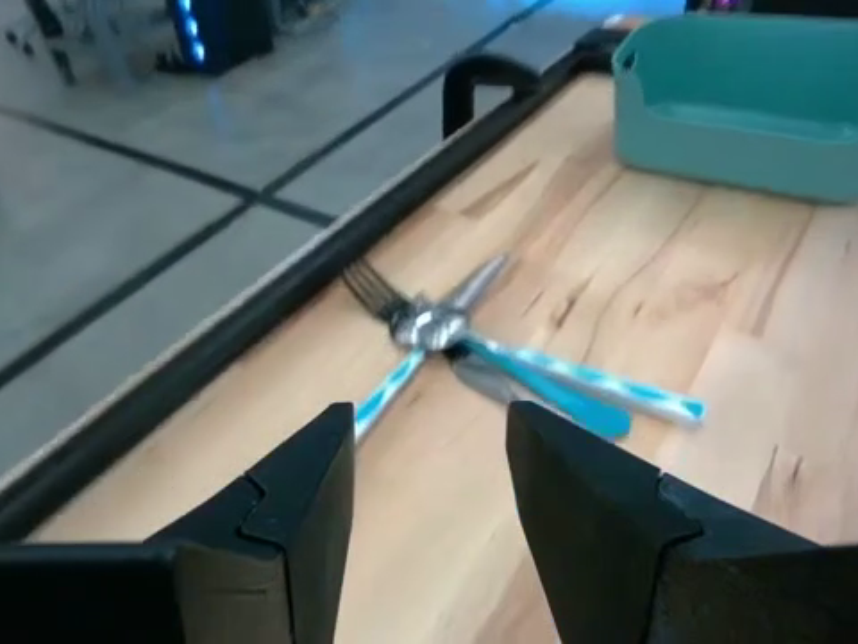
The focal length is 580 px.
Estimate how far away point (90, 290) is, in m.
1.82
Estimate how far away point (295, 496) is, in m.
0.07
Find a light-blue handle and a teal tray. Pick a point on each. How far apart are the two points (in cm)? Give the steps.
Light-blue handle: at (599, 417), depth ~ 29.3 cm
Teal tray: at (774, 104), depth ~ 46.9 cm
Difference in the image plane ~ 31.2 cm
Depth difference = 46.9 - 29.3 = 17.6 cm
Distance = sqrt(difference in the image plane**2 + depth difference**2) = sqrt(31.2**2 + 17.6**2) = 35.8 cm
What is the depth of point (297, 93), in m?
2.75
